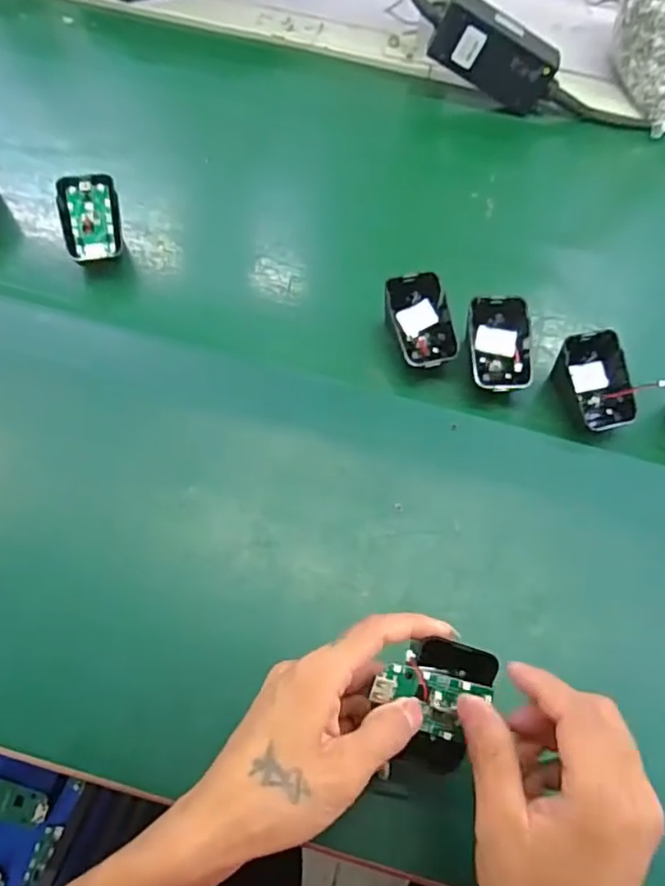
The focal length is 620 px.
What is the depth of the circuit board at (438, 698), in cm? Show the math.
Edges: (386, 666), (489, 702)
Physical size ≈ 5.5 cm
Apparent size = √((489 - 386)² + (702 - 666)²) = 109 px
Depth = focal length · physical size / apparent size = 620 · 5.5 / 109 = 31.3 cm
